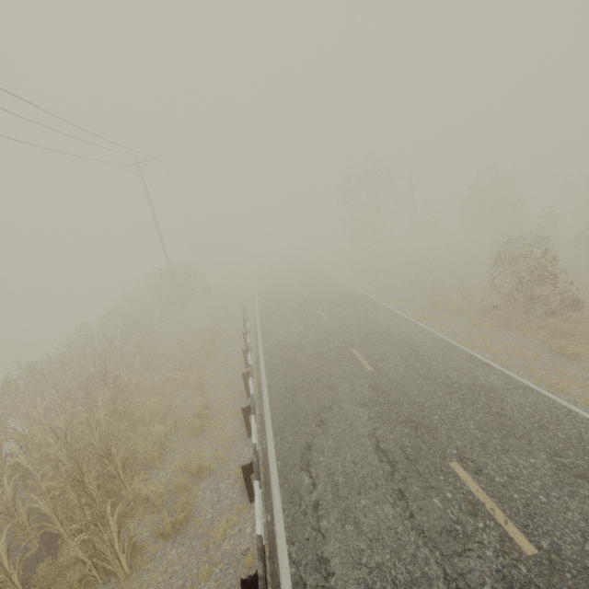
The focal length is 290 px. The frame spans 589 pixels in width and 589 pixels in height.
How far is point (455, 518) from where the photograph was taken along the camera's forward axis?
497cm

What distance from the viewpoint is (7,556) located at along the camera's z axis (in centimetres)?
539

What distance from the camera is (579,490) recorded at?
16.7ft

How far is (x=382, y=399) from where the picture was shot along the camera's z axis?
834cm

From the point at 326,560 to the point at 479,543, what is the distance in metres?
2.41

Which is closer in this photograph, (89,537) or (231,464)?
(89,537)

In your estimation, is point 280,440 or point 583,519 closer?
point 583,519

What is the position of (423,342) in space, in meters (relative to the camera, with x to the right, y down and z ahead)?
(5.00, 1.87, 11.39)

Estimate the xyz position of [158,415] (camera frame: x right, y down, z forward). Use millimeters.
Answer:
(-4462, 3978, 9680)

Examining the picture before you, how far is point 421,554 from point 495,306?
11529 mm

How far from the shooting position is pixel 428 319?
14.0m

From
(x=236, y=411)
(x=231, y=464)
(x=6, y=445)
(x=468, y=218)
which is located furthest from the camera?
(x=468, y=218)

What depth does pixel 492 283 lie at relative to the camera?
1334 cm

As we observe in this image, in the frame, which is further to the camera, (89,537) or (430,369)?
(430,369)

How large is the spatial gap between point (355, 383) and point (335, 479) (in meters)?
3.56

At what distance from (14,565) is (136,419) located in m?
4.01

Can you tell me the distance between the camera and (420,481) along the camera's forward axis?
5.73m

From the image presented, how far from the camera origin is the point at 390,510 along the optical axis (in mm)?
5305

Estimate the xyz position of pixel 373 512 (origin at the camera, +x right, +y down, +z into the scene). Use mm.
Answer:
(1427, 3946, 5340)

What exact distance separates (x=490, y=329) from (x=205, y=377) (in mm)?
11828

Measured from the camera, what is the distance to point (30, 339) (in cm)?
2500

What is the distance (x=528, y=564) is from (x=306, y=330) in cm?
1087

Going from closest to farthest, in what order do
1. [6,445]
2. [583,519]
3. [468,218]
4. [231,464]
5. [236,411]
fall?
[583,519] < [231,464] < [236,411] < [6,445] < [468,218]
